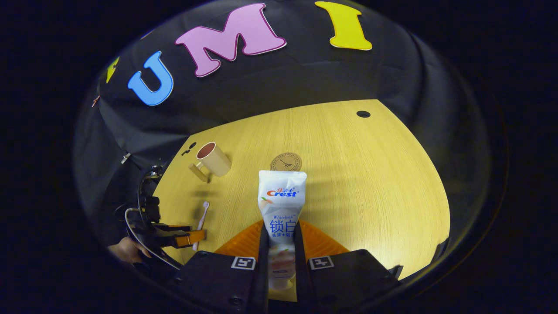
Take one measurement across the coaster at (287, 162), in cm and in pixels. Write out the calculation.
Real size ≈ 8.0 cm
Edge pixels: (272, 161), (301, 161)
Size in pixels = 301 − 272 = 29 px
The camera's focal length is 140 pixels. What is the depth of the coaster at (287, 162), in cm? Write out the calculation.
Depth = focal length × real size / size in pixels = 140 × 8.0 / 29 = 38.6 cm
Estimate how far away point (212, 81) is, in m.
0.432
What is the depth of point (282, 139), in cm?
46.0
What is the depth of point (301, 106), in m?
0.595
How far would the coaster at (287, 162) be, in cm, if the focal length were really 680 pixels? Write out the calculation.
Depth = focal length × real size / size in pixels = 680 × 8.0 / 29 = 187.6 cm
